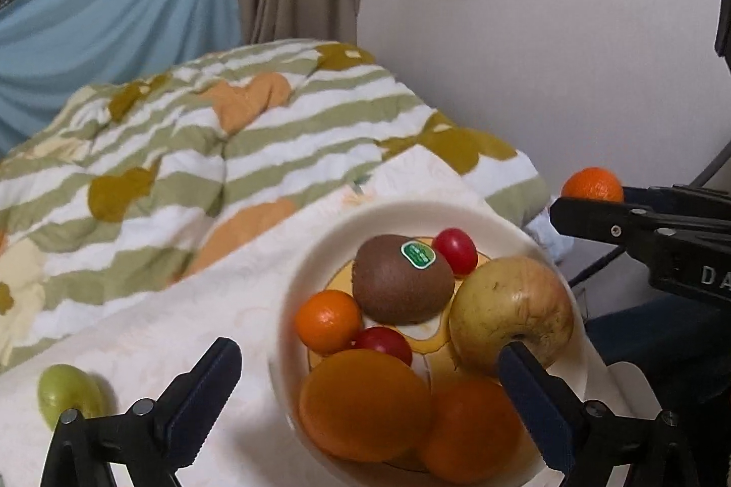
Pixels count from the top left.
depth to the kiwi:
17 cm
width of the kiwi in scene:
6 cm
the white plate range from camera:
22 cm
